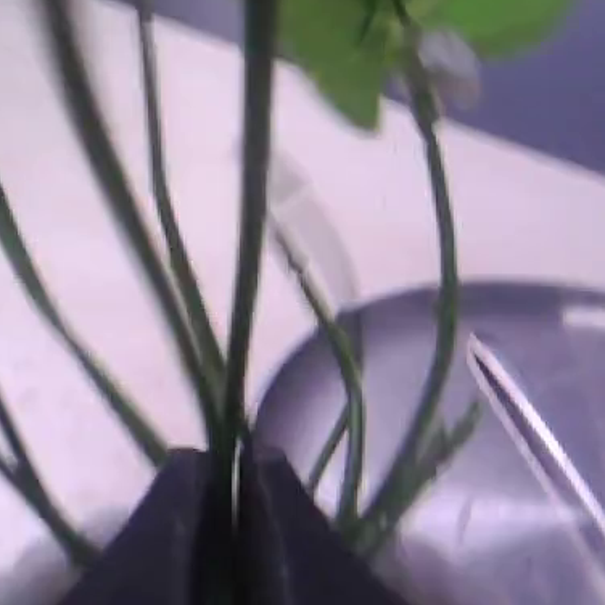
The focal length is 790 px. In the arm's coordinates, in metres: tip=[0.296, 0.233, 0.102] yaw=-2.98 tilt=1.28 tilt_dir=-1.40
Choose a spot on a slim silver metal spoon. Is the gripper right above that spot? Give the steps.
Slim silver metal spoon: at (599, 518)
Going straight down, the gripper lands: below the picture
Error right in the picture: about 0.130 m
Error up in the picture: about 0.096 m
Picture right, in the arm's axes = (cos(yaw), sin(yaw)) = (cos(-2.98), sin(-2.98)) = (-0.987, -0.161)
Picture up, in the arm's axes = (-sin(yaw), cos(yaw)) = (0.161, -0.987)
Move = error right * picture right + error up * picture up = 0.130 * (-0.987, -0.161) + 0.096 * (0.161, -0.987) = (-0.113, -0.116) m
New position = tip + move = (0.296, 0.233) + (-0.113, -0.116) = (0.183, 0.117) m
Distance to move = sqrt((-0.113)^2 + (-0.116)^2) = 0.162 m
Lined up (within 0.02 m)? 0.162 >= 0.02, so no
